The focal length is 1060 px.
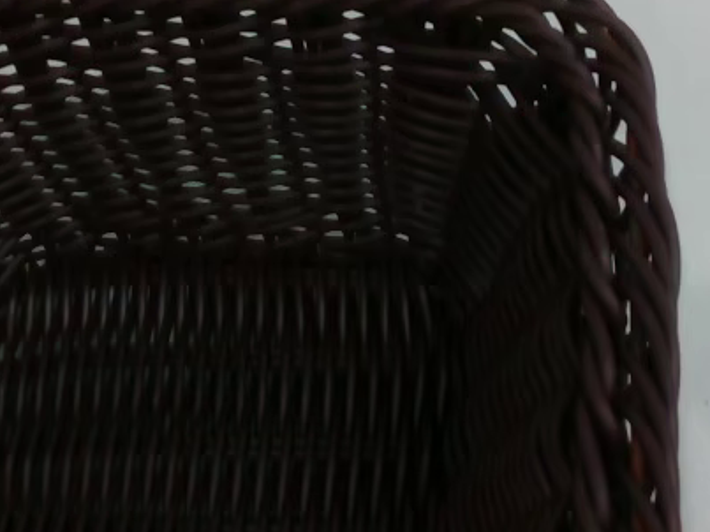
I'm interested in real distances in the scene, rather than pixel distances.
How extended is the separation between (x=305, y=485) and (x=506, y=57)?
0.401ft

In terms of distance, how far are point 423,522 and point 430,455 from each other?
17 mm

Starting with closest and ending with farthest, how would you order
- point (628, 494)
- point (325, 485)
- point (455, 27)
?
point (628, 494) → point (455, 27) → point (325, 485)

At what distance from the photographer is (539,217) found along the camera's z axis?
223mm

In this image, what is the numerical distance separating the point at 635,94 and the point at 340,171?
9.0 centimetres

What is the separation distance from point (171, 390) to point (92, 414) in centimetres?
2.3

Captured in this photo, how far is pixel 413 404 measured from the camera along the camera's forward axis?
0.923ft

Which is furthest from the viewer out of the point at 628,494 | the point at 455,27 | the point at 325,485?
the point at 325,485

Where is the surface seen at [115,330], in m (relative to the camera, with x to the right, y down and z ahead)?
(-0.068, 0.018, 0.303)

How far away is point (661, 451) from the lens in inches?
6.94

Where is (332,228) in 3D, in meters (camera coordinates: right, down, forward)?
(-0.006, -0.011, 0.296)

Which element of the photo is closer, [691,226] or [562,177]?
[562,177]

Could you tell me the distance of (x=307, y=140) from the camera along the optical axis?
0.863ft

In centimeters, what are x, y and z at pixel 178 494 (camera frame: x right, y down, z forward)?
(-4.6, 6.0, 27.9)

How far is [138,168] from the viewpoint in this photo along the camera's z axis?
28.1 cm

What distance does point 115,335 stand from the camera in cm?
30.2

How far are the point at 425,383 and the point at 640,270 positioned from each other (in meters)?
0.105

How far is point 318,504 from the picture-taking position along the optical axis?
0.274 m

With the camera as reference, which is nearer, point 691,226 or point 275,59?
point 275,59

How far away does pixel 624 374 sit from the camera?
0.185 meters

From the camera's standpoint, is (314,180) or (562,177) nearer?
(562,177)

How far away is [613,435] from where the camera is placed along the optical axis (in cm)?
18.0

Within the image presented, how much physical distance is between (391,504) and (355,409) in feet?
0.089
